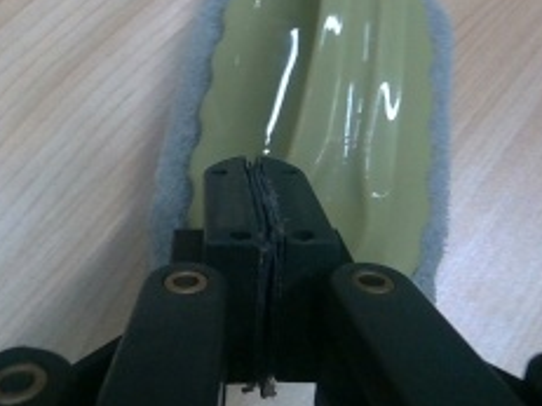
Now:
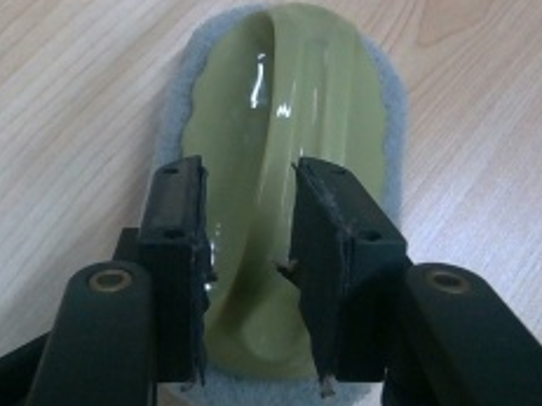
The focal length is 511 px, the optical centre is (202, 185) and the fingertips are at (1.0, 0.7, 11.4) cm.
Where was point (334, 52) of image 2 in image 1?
out of view
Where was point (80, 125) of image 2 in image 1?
[99, 59]
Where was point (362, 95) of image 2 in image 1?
[413, 19]
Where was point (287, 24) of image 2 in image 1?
out of view
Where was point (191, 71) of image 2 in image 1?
out of view
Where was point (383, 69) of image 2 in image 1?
[426, 2]
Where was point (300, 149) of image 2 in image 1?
[349, 75]
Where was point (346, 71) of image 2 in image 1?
out of view
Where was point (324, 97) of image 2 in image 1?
[378, 13]
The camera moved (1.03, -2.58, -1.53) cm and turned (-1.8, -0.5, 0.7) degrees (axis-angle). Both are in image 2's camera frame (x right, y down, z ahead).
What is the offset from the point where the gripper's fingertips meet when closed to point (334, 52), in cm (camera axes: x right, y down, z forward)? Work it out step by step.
In image 1: out of view, so can't triangulate
Depth by eye ~ 14.6 cm
Right of the camera = (x - centre x) * depth / focal length = (334 - 202) * 14.6 / 511 = 3.8 cm
Down from the camera = (y - centre y) * depth / focal length = (52 - 185) * 14.6 / 511 = -3.8 cm
Offset = (right, down, depth) - fingertips = (3.8, -3.8, 14.6) - (1.0, 0.7, 11.4) = (2.8, -4.5, 3.2) cm
If I closed now, would that point be between the fingertips? no
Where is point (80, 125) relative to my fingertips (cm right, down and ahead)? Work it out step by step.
In image 1: (99, 59)
Lens distortion: small
Without the rotation = (99, 59) rotated by (1.8, 0.5, -0.7) degrees = (101, 43)
Disparity in y = 43 - 125 = -82 px
Pixels from centre = 43 - 185 = -142 px
Depth = (focal length * move down - pixels from centre * move ahead) / disparity = (511 * (-2.58) - (-142) * (-1.53)) / (-82) = (-1318.38 - 217.26) / (-82) = -1535.64 / (-82) = 18.7 cm
Right of the camera = (x - centre x) * depth / focal length = (80 - 202) * 18.7 / 511 = -4.5 cm
Down from the camera = (y - centre y) * depth / focal length = (125 - 185) * 18.7 / 511 = -2.2 cm
Offset = (right, down, depth) - fingertips = (-4.5, -2.2, 18.7) - (1.0, 0.7, 11.4) = (-5.5, -2.9, 7.3) cm
If I closed now, would that point be between the fingertips? no
